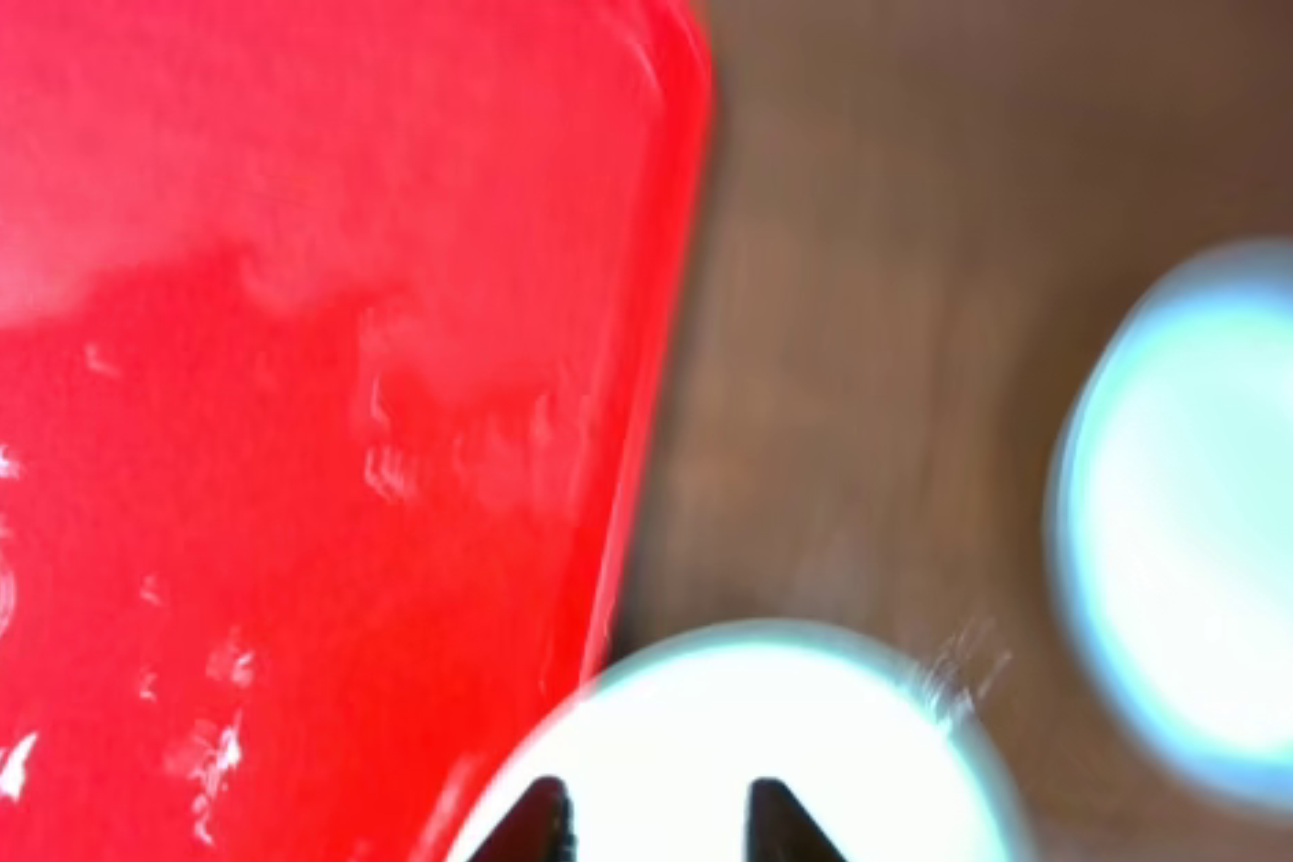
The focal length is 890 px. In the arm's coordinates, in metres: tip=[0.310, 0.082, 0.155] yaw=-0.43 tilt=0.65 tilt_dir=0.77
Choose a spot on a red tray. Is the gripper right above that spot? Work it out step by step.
Red tray: at (237, 251)
Where the gripper would land: (508, 708)
Gap right in the picture ≈ -0.080 m
Gap up in the picture ≈ 0.127 m
Picture right, in the arm's axes = (cos(yaw), sin(yaw)) = (cos(-0.43), sin(-0.43)) = (0.909, -0.417)
Picture up, in the arm's axes = (-sin(yaw), cos(yaw)) = (0.417, 0.909)
Move = gap right × picture right + gap up × picture up = -0.080 × (0.909, -0.417) + 0.127 × (0.417, 0.909) = (-0.020, 0.149) m
Target = tip + move = (0.310, 0.082) + (-0.020, 0.149) = (0.290, 0.231) m
Distance to move = √((-0.020)² + 0.149²) = 0.150 m
Lined up (within 0.02 m)? 0.150 ≥ 0.02, so no
